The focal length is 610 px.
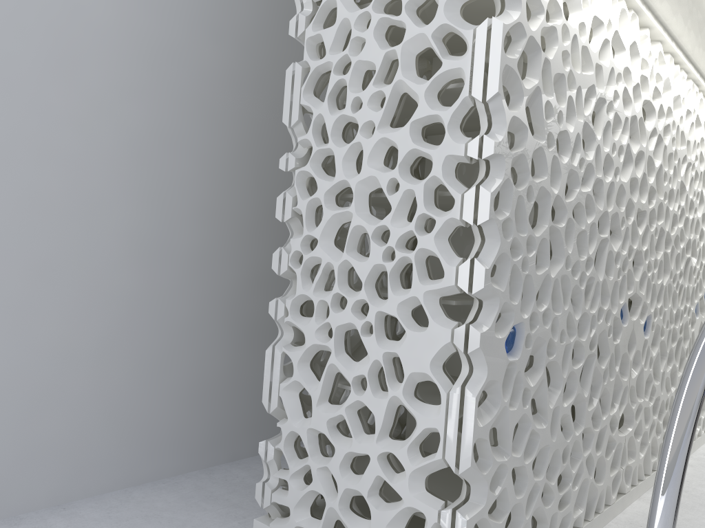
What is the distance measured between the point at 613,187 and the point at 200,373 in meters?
2.88

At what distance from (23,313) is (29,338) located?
5.7 inches

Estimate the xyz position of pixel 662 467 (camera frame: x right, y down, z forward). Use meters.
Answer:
(0.72, 0.47, 1.41)

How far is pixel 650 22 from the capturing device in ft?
12.3

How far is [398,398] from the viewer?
2.67 metres

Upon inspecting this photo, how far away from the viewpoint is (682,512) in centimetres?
406

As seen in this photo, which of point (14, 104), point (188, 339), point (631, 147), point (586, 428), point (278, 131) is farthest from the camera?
point (278, 131)

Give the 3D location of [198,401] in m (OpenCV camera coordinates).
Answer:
(-1.05, 0.94, 4.16)

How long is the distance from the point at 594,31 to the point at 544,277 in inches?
56.2

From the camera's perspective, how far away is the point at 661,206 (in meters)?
4.33

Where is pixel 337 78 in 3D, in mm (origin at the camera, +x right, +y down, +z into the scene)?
(-73, -913, 2992)

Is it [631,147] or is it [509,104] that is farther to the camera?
[631,147]

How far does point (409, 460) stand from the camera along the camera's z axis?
262 centimetres

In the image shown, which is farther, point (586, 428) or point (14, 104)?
point (586, 428)

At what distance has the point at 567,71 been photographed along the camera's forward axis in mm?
2924

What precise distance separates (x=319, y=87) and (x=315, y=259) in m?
0.91

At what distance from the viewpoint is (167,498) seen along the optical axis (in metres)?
3.68

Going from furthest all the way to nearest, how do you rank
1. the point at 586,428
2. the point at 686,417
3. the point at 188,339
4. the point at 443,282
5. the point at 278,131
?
the point at 278,131 → the point at 188,339 → the point at 586,428 → the point at 443,282 → the point at 686,417

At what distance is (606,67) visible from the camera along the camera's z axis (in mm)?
3312

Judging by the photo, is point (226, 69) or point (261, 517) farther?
point (226, 69)

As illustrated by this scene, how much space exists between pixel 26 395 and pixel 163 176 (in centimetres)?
150

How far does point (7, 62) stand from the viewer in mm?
3145

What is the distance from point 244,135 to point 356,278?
140 centimetres
